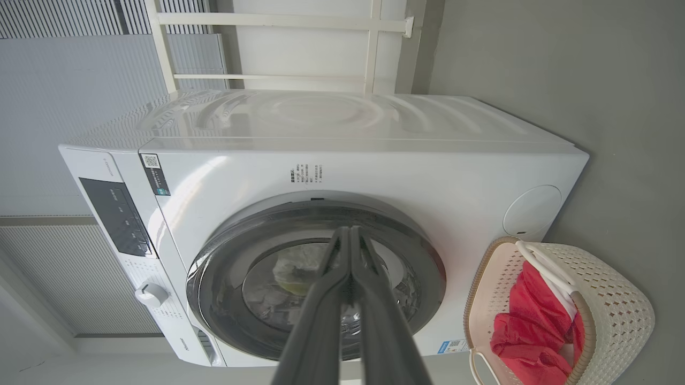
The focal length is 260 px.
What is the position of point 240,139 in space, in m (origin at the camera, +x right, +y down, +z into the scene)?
(-0.151, -0.076, 0.385)

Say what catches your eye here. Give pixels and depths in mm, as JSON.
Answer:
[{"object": "door", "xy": [267, 275], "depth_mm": 478}, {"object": "basket", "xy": [616, 299], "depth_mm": 314}, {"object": "clothes", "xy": [529, 326], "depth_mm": 391}]

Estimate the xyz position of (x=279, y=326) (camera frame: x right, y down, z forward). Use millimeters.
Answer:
(-139, 292, 563)

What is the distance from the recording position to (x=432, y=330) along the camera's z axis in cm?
60.5

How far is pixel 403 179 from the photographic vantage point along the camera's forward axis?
1.222 ft

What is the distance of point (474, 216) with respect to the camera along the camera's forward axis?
419mm

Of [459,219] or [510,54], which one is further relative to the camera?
[510,54]

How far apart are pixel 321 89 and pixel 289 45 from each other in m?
0.188

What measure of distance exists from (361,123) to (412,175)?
155 millimetres

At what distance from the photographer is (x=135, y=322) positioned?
164.6cm

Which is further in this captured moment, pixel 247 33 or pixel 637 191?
pixel 247 33

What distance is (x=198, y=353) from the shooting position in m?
0.615

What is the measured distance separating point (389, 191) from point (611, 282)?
318 mm

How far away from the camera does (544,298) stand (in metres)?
0.375

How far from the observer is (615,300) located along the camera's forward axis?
0.313 m

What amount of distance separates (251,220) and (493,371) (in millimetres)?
510

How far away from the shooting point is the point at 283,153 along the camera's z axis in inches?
13.92

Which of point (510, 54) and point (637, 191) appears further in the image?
point (510, 54)
